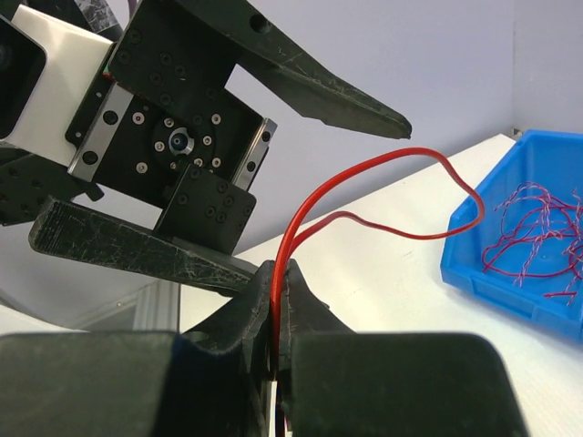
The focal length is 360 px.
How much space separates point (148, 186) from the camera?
0.616 feet

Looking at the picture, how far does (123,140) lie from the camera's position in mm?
173

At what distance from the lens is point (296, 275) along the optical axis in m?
0.120

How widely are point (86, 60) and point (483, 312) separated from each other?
1.555 feet

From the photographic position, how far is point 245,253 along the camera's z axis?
70.1 centimetres

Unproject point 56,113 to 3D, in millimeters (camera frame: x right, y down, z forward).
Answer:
(-103, -47, 155)

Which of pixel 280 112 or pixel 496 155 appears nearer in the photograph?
pixel 280 112

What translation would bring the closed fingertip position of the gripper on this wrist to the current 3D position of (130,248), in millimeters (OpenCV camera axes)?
(-66, -7, 7)

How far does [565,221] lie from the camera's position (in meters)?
0.495

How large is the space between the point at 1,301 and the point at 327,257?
0.618 meters

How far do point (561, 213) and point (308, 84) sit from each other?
0.515 m

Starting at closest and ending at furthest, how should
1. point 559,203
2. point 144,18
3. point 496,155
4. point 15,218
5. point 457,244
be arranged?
point 144,18, point 15,218, point 457,244, point 559,203, point 496,155

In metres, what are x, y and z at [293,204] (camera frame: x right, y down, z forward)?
(0.001, -0.033, 0.709)

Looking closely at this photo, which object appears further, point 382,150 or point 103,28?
point 382,150

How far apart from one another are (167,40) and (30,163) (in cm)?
13.8

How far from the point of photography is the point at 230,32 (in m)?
0.155

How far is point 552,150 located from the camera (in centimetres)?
48.8

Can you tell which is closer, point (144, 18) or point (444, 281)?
point (144, 18)

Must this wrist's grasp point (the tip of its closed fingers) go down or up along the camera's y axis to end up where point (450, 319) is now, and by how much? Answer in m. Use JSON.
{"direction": "down", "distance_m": 0.105}

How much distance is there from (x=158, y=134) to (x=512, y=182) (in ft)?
1.598

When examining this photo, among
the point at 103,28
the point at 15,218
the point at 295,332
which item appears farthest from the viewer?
the point at 15,218

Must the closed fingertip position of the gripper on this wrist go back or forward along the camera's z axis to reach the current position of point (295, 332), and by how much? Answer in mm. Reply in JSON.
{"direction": "back", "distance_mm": 76}

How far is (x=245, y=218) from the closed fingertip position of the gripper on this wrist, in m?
0.069

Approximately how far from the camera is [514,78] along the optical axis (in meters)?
0.664

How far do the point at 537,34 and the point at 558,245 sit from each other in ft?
1.196

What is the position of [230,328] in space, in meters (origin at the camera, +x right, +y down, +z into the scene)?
(-0.014, 0.023, 0.078)

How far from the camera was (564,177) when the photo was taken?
497mm
